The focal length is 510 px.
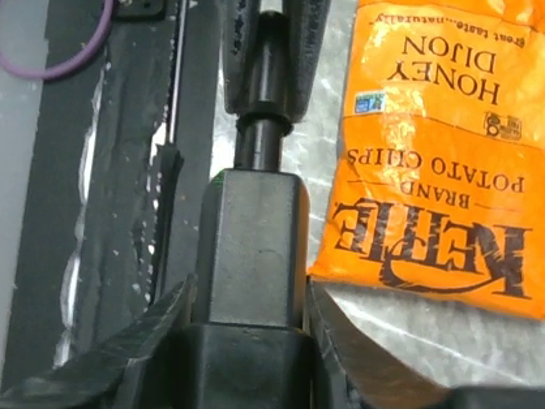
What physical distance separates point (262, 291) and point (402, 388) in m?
0.037

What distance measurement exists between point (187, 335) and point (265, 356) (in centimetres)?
1.7

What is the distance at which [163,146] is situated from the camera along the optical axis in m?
0.438

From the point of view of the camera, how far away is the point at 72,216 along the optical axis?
42.2 cm

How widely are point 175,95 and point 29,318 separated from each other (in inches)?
8.72

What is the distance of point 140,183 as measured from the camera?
1.404 ft

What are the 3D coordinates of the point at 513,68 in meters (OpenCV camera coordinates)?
(0.187, -0.106, 0.405)

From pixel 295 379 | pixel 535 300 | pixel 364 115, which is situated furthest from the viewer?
pixel 364 115

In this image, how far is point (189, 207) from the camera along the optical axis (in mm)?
423

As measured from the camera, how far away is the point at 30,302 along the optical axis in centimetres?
40.4

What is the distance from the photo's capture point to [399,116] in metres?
0.380

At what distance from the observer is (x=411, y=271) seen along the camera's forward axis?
0.351 metres

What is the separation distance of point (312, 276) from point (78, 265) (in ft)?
0.620

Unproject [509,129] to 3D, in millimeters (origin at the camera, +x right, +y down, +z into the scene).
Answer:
(180, -57, 394)

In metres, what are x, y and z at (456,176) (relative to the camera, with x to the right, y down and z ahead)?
(0.133, -0.020, 0.372)

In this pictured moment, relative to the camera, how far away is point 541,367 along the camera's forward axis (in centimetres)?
35.7

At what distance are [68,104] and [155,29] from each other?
0.341 feet

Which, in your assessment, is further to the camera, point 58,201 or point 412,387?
point 58,201

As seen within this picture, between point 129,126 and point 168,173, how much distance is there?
0.056 m

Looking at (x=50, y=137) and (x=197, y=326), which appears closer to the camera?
(x=197, y=326)

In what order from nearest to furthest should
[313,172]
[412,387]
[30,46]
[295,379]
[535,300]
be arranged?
[412,387]
[295,379]
[535,300]
[313,172]
[30,46]

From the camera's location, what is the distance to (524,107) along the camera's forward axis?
0.402 meters

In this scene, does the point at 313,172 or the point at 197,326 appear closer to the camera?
the point at 197,326
